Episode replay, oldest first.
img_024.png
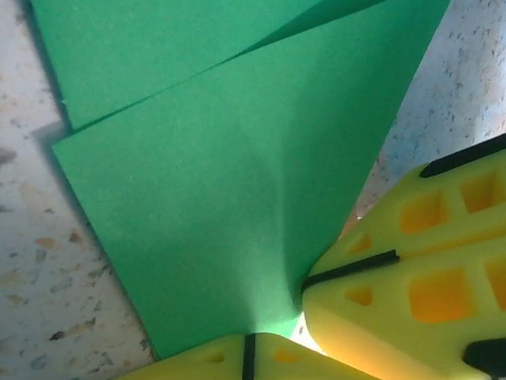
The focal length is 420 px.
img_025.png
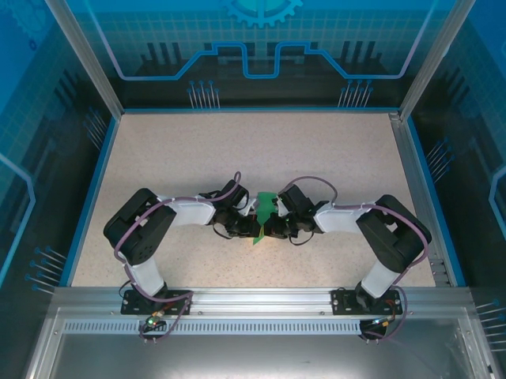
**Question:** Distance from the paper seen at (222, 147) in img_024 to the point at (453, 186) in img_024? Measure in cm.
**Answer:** 5.0 cm.

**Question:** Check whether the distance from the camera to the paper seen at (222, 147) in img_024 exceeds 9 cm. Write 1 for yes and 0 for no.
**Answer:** 0

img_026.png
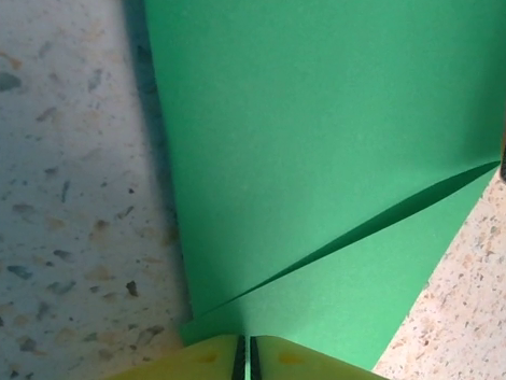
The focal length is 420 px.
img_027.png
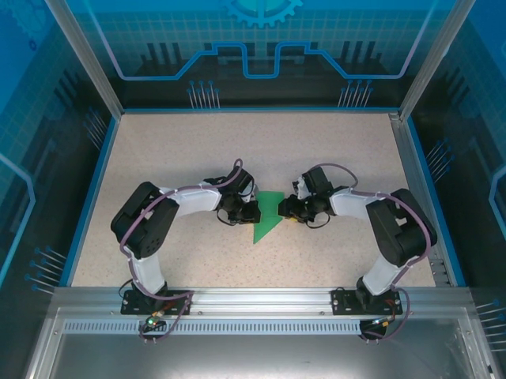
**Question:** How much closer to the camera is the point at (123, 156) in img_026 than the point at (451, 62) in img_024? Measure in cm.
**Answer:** 4.6 cm.

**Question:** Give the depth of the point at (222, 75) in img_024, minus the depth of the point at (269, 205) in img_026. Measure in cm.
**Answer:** -2.1 cm.

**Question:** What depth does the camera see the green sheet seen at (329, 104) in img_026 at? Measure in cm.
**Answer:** 9.0 cm.

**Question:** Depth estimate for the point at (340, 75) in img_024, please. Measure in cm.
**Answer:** 8.4 cm.

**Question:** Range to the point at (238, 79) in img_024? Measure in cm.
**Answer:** 7.1 cm.

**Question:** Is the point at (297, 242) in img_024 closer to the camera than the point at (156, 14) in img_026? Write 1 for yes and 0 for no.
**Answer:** 0

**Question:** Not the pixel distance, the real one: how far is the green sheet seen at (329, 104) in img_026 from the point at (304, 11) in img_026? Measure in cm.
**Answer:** 2.0 cm.

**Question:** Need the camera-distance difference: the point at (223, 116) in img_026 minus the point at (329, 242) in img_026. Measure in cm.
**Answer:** -2.4 cm.

